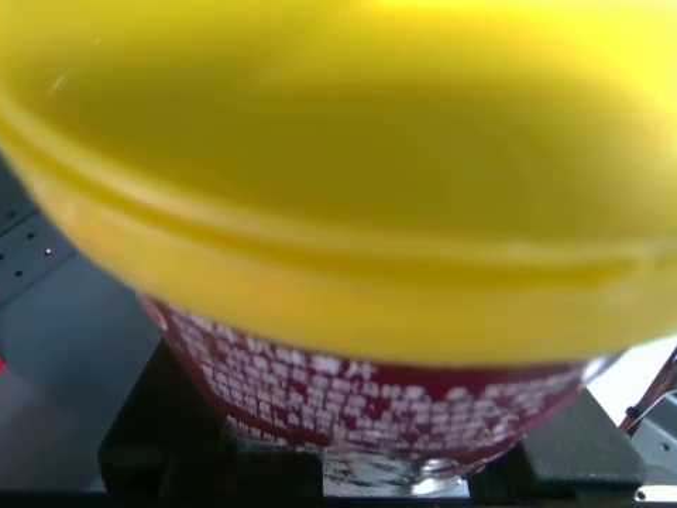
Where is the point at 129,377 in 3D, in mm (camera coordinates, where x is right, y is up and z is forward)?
(-152, -90, 321)

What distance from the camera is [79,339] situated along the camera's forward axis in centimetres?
32.9

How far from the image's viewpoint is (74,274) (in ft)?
1.148

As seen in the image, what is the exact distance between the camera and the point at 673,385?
0.432 metres

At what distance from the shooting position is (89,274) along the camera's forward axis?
351mm

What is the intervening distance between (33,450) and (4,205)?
0.166 metres

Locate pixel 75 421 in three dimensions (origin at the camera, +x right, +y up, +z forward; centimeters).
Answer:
(-18.2, -11.6, 30.3)

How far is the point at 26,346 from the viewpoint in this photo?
32.0cm

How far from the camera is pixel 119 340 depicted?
333 mm

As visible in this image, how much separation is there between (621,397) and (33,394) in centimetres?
50.4

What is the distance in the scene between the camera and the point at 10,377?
0.309m

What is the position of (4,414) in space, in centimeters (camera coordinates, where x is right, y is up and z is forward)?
(-23.1, -11.1, 29.8)

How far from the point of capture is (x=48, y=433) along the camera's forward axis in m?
0.297

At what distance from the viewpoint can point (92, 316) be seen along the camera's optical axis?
0.338 m
